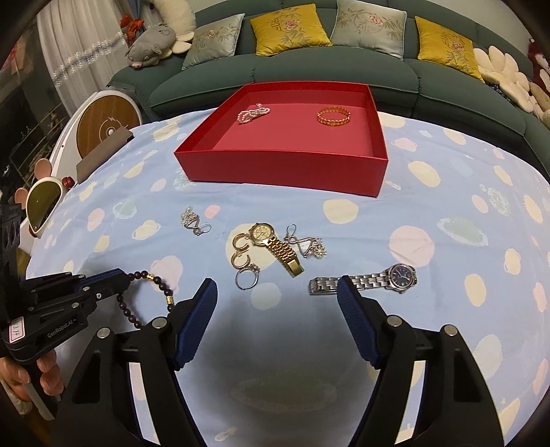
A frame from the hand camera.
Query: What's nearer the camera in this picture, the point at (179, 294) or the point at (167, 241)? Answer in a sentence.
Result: That would be the point at (179, 294).
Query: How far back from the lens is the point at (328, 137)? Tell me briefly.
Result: About 281mm from the camera.
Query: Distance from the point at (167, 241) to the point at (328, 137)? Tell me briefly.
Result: Straight line: 253mm.
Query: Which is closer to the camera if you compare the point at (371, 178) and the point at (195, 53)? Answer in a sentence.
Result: I'd say the point at (371, 178).
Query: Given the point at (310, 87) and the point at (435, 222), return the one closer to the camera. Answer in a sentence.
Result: The closer one is the point at (435, 222).
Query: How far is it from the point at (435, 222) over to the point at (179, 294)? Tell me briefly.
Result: Somewhere around 263mm.
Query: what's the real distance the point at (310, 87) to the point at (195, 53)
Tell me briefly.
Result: About 1229mm, straight-line.
